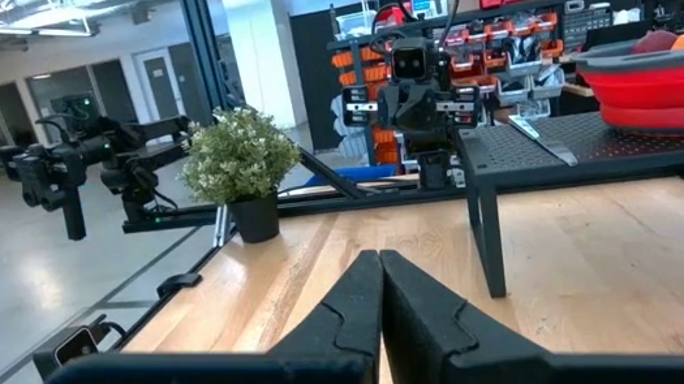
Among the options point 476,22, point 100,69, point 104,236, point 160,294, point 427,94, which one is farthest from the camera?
point 100,69

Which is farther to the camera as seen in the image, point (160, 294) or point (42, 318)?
point (42, 318)

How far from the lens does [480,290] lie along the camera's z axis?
0.452 m

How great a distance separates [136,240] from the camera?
11.320ft

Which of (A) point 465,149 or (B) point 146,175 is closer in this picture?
(A) point 465,149

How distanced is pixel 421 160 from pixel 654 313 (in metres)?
0.418

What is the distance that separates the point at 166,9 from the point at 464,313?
5.526m

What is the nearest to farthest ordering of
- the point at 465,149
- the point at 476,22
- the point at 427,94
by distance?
1. the point at 465,149
2. the point at 427,94
3. the point at 476,22

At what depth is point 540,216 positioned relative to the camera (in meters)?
0.602

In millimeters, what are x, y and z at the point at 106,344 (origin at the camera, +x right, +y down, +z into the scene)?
(-267, 173, 466)

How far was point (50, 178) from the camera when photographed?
68.2cm

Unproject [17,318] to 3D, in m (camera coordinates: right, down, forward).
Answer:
(-1.935, 0.754, 2.443)

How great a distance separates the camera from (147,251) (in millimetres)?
3145

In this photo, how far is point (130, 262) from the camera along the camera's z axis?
3.002 metres

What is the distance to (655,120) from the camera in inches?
15.27

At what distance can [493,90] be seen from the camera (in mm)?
2255

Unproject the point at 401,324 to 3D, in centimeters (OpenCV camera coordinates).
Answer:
(1.1, 2.5, 7.9)

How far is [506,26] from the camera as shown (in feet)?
7.094

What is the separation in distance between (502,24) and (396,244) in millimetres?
1977

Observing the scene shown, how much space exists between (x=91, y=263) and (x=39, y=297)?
1.508ft

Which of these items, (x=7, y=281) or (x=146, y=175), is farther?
(x=7, y=281)

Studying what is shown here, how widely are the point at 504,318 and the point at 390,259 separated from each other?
35.3cm

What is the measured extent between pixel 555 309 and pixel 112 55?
550.1 centimetres
